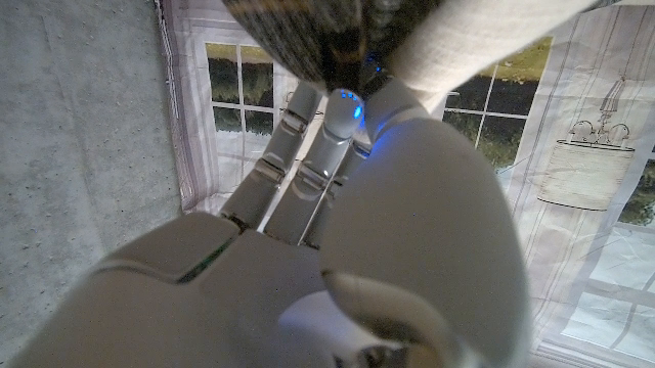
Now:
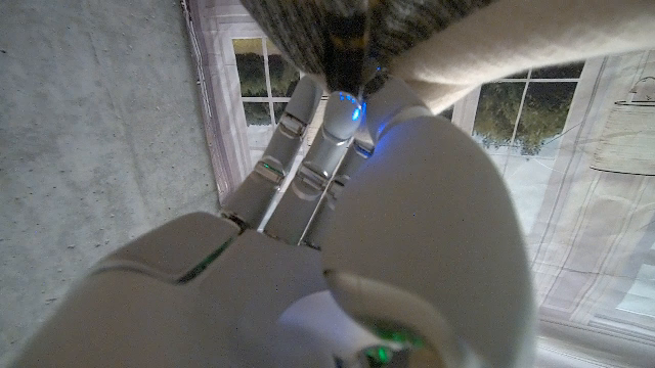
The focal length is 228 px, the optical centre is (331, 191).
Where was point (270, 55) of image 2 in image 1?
[244, 63]
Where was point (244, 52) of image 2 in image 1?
[216, 57]
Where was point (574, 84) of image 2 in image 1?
[524, 121]
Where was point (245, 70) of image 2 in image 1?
[216, 75]
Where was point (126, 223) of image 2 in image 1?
[66, 224]
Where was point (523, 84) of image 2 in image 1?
[480, 116]
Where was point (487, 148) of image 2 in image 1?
hidden
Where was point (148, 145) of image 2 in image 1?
[103, 142]
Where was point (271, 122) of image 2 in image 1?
[242, 129]
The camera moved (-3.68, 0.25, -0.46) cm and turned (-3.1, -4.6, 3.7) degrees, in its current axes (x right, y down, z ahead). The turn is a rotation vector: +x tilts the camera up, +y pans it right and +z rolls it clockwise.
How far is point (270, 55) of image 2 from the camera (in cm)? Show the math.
In image 1: (244, 63)
Lens distortion: small, but non-square pixels can throw off triangulation
Depth by eye ≈ 54.2 cm
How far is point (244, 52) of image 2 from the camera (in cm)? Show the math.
In image 1: (216, 57)
Lens distortion: small, but non-square pixels can throw off triangulation
Depth by eye ≈ 55.3 cm
